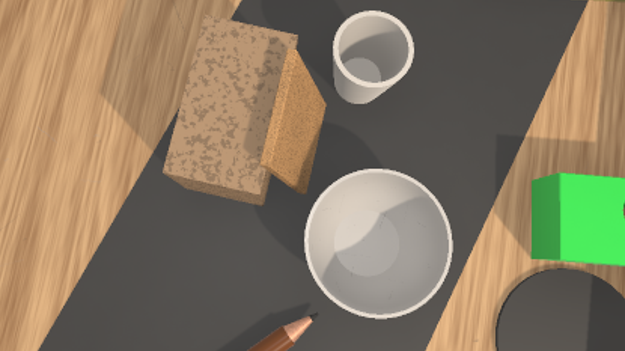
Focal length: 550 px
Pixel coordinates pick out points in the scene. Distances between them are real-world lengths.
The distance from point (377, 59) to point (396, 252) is 13.2 cm.
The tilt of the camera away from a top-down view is 9°.
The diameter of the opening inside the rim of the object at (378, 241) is 8.3 cm.
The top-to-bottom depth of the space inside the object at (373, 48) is 5.7 cm.
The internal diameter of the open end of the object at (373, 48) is 4.2 cm.
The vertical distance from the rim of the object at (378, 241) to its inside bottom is 4.4 cm.
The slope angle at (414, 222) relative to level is 56°.
